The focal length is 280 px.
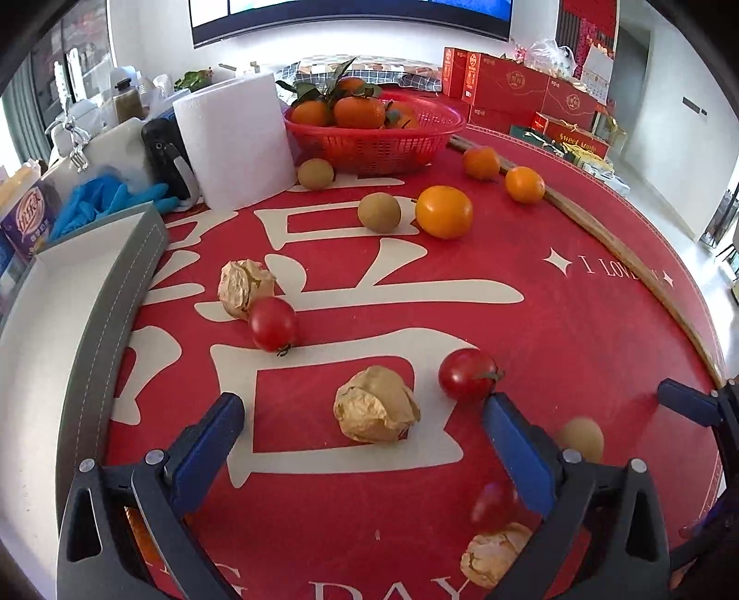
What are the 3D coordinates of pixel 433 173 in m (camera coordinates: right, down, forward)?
(0.064, -0.127, 0.227)

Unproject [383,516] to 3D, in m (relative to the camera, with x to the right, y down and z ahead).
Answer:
(0.008, 0.076, 0.088)

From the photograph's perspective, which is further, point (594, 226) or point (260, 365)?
point (594, 226)

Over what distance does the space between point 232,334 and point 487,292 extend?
0.139m

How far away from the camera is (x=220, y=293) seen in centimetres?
12.3

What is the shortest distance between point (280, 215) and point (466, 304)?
0.139 meters

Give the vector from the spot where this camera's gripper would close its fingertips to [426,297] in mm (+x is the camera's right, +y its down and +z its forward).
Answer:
(34, -44, 16)

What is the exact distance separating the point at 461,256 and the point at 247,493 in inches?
6.64

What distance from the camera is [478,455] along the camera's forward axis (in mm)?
100

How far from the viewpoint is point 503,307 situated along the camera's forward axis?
143 mm

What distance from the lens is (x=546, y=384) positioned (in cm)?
11.7

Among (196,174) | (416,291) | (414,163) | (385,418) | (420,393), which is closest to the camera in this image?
(385,418)

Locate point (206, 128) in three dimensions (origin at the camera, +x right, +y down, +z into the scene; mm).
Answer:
(-104, -125, 137)

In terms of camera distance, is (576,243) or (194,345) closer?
(194,345)

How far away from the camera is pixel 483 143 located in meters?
0.291

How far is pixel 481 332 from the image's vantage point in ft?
0.441

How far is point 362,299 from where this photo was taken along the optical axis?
0.477 feet

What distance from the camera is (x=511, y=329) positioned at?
0.442 ft

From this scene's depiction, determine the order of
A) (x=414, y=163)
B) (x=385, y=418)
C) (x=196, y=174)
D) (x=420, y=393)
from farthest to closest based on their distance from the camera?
(x=414, y=163) → (x=196, y=174) → (x=420, y=393) → (x=385, y=418)

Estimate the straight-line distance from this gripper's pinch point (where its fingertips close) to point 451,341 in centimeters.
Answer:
4.9

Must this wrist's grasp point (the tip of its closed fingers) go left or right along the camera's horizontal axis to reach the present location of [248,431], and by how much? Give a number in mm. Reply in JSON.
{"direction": "left", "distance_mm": 48}

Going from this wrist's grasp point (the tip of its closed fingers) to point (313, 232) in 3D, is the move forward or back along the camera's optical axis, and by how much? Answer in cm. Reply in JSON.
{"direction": "forward", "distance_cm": 4.6}

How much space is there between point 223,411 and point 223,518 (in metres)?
0.048

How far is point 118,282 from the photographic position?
0.385 feet

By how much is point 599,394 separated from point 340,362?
0.142 meters

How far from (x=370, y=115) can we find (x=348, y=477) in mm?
234

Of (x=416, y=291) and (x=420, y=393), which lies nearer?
(x=420, y=393)
